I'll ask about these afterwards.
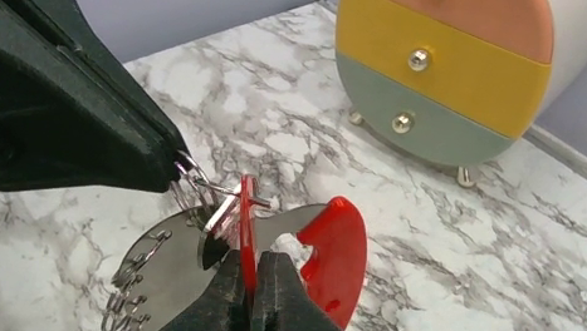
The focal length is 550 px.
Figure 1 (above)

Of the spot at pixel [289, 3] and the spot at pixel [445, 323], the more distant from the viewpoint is the spot at pixel [289, 3].
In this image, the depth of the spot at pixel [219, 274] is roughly 0.122m.
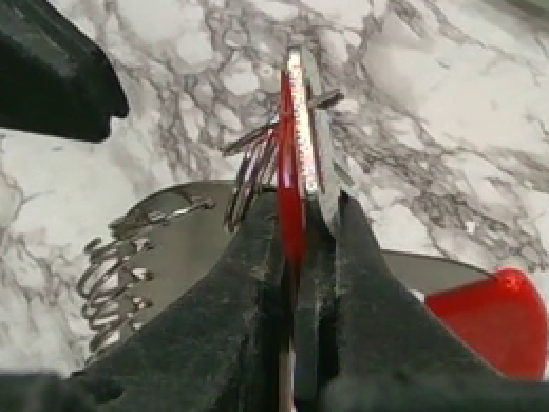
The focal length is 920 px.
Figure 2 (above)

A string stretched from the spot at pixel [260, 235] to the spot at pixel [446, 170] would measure 0.414m.
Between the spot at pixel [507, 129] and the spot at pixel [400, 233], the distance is 0.103m.
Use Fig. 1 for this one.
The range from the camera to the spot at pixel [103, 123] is 0.132m.
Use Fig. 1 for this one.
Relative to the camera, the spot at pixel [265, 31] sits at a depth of 0.828m.
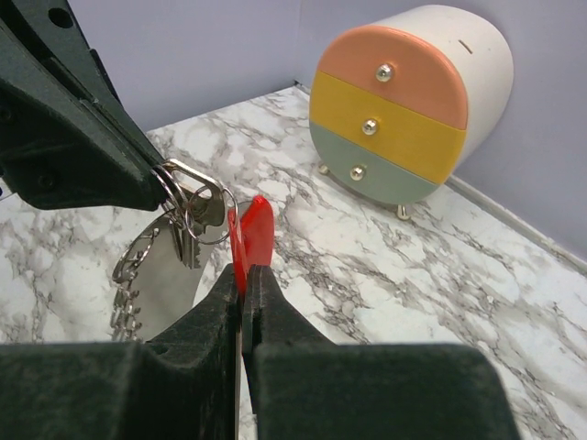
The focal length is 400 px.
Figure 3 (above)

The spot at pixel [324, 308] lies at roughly 0.489m from the camera.
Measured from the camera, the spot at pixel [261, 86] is 0.899m away.
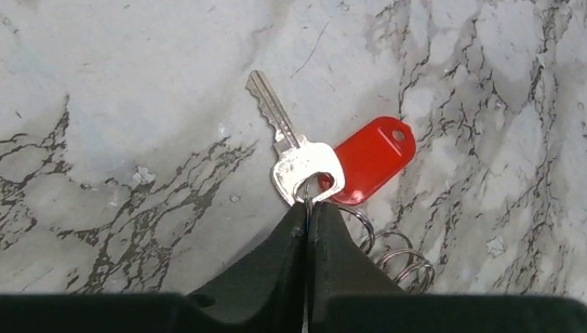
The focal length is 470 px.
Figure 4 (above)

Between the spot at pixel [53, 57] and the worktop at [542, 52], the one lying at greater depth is the worktop at [542, 52].
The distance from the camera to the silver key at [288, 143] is 0.169m.
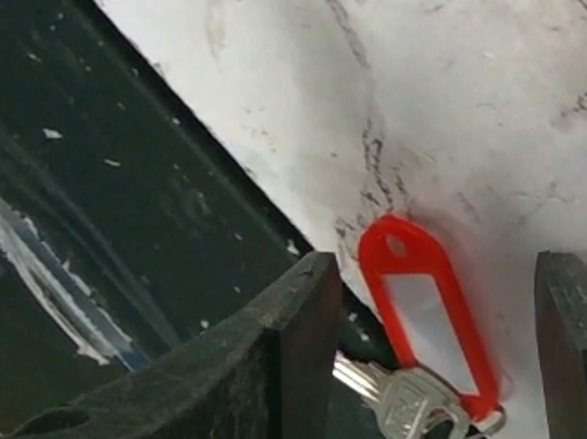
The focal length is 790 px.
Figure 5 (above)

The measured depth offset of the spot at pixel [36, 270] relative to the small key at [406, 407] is 0.051m.
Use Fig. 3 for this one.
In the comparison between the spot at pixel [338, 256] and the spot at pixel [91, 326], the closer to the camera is the spot at pixel [91, 326].
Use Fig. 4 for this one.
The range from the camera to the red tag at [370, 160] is 0.178m.
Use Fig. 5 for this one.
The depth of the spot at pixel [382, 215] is 0.162m.
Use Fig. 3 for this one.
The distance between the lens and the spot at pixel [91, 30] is 0.611m.
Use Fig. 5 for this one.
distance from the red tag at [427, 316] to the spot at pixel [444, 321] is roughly 0.004m
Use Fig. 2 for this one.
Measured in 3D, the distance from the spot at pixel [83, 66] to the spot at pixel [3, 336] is 0.378m.
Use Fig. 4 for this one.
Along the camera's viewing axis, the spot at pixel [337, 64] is 0.189m out.
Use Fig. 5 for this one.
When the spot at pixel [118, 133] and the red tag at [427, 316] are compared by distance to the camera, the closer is the red tag at [427, 316].
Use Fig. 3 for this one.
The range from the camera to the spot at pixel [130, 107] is 0.729m.
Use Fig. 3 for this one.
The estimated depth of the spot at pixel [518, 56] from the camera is 0.559m.
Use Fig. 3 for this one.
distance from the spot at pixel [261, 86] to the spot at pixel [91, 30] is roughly 0.380m
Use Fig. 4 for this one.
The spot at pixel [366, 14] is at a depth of 0.204m.
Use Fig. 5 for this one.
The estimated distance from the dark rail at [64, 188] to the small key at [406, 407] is 0.101m.
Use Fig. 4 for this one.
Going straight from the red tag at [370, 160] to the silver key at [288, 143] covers 0.032m.
